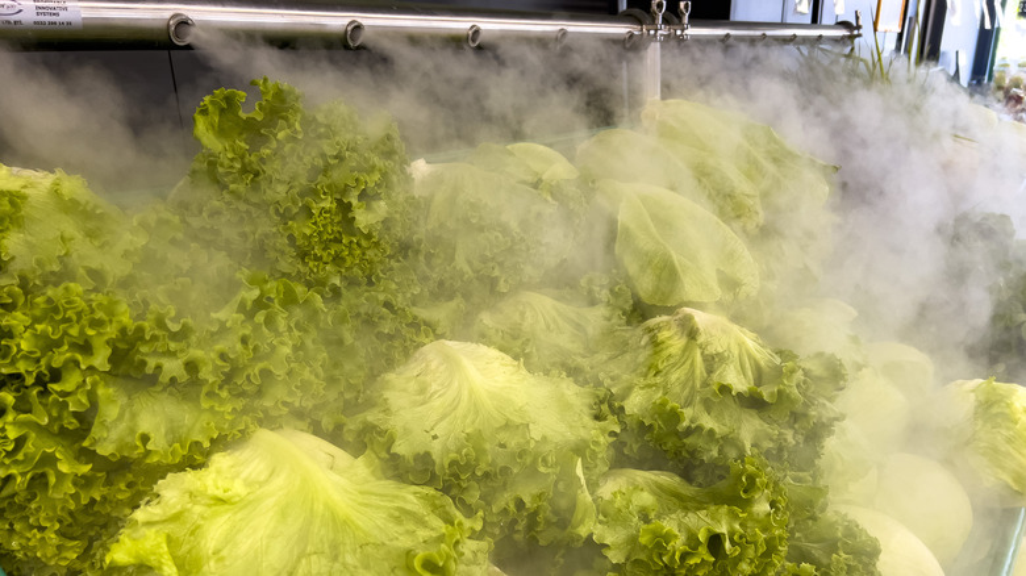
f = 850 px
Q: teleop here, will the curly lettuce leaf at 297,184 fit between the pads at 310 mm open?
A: Yes.
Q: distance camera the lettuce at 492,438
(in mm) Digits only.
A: 820
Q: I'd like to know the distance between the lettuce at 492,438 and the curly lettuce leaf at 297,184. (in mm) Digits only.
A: 314
